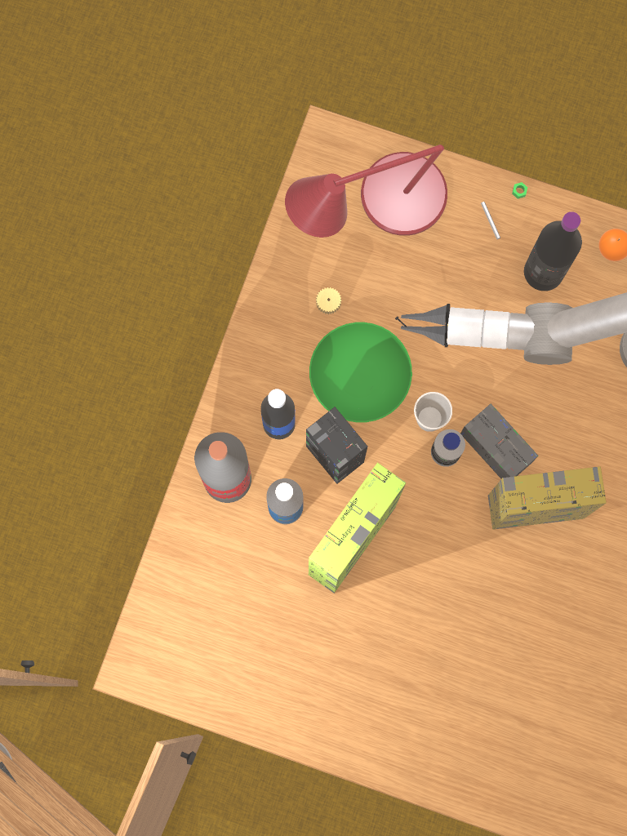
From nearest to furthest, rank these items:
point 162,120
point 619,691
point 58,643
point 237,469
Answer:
point 237,469 → point 619,691 → point 58,643 → point 162,120

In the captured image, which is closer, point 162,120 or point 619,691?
point 619,691

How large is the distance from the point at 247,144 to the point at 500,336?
4.412 ft

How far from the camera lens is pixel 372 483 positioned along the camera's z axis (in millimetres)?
2443

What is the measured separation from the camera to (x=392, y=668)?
2689mm

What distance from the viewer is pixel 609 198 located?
148.36 inches

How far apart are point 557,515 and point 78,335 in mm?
1504

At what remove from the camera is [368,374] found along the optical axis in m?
2.789

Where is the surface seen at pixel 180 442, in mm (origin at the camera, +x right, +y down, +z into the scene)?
(-321, 60, 3642)

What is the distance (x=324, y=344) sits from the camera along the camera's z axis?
276.6 cm

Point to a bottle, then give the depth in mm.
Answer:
[447, 447], 2650 mm

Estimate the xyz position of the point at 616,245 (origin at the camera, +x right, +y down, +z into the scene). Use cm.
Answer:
(56.2, -32.0, 278.6)

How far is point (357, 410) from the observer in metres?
2.767

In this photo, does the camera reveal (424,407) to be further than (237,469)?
Yes

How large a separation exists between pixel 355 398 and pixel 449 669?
520mm

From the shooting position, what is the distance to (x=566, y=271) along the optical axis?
2728mm

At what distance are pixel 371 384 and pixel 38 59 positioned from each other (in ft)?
5.159

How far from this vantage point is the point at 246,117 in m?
3.804
